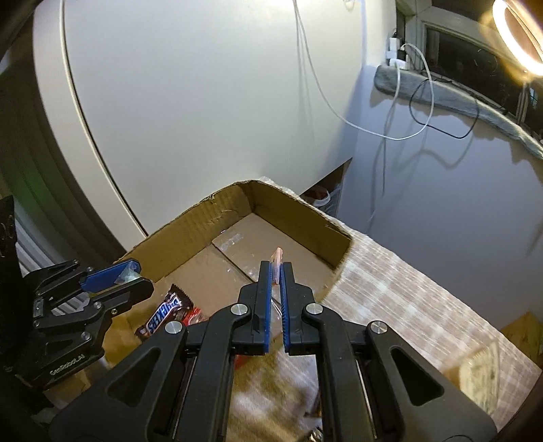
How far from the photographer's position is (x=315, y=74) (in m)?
0.339

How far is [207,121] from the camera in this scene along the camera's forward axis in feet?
0.862

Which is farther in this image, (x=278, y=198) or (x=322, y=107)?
(x=322, y=107)

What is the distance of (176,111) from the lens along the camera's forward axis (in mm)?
222

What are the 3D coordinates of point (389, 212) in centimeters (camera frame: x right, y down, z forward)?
(40.1, -0.7, 64.0)

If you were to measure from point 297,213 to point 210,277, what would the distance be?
0.425 ft

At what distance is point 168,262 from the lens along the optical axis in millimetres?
235

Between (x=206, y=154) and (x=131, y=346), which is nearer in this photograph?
(x=131, y=346)

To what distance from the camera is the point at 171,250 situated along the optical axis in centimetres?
23.5

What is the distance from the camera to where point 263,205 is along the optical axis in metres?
0.287

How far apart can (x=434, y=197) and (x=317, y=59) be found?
485 millimetres

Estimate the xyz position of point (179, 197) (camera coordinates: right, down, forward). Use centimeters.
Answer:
(-13.9, -2.6, 29.3)

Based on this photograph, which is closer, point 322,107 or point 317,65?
point 317,65

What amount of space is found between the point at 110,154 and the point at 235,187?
17.0 cm

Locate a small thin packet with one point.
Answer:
(278, 263)

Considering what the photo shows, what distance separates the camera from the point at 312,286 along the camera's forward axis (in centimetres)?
21.8

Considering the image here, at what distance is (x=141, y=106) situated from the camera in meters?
0.186

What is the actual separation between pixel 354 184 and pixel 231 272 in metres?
0.603
